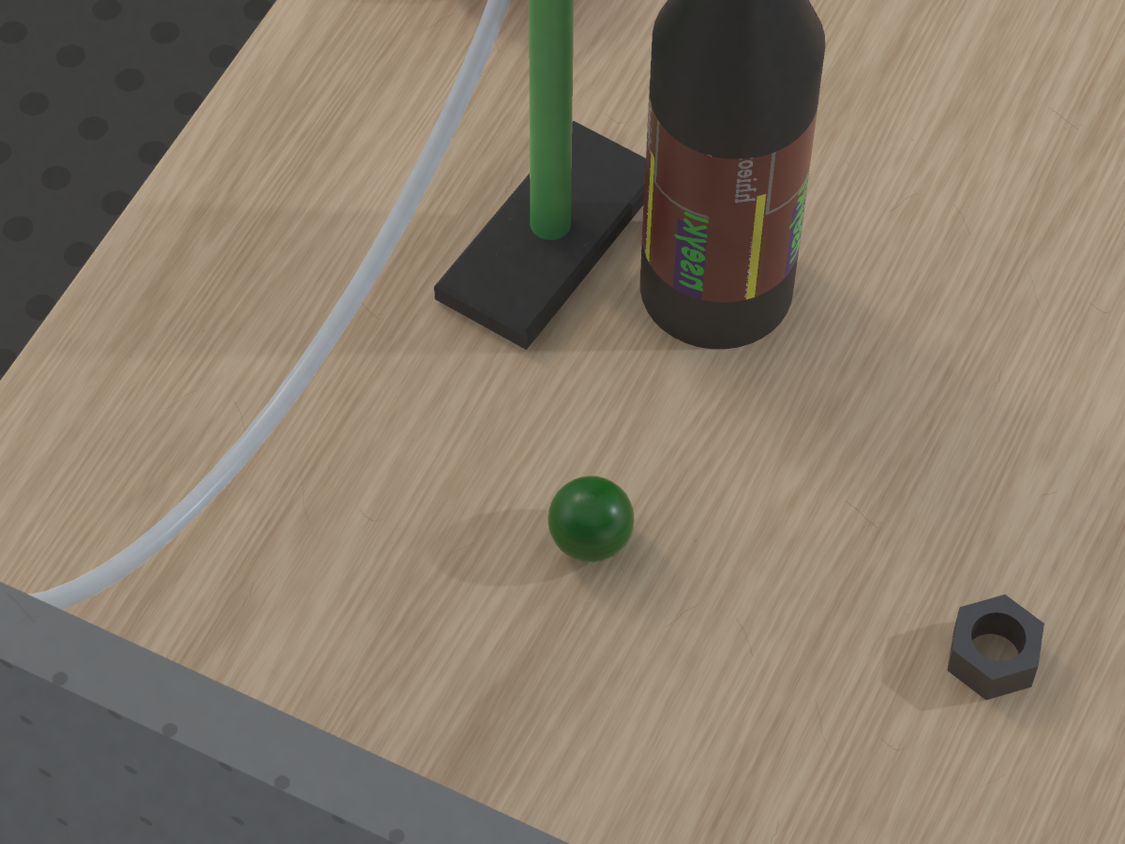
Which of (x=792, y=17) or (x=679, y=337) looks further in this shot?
(x=679, y=337)

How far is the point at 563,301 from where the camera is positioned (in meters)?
1.35

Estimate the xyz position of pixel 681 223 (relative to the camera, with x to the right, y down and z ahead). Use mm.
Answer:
(55, -91, 1270)

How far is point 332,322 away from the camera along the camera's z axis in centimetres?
118.9

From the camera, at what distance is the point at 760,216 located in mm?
1258

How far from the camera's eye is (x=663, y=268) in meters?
1.31

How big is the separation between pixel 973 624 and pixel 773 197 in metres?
0.21

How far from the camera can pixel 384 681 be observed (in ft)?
4.09

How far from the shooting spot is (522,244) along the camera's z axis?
1360 mm

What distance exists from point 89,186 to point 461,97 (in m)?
1.20

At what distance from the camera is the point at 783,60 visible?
118.1cm

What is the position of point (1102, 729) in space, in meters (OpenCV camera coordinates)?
(0.242, 0.137, 1.236)

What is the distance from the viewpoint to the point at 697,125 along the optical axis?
3.957 feet

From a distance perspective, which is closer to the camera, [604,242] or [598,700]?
[598,700]

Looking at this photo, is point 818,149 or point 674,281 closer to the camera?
point 674,281

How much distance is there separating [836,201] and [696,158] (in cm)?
18.7

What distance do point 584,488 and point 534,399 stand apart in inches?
3.40

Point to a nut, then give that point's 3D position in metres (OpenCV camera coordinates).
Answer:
(1006,625), at (0.201, 0.092, 1.252)
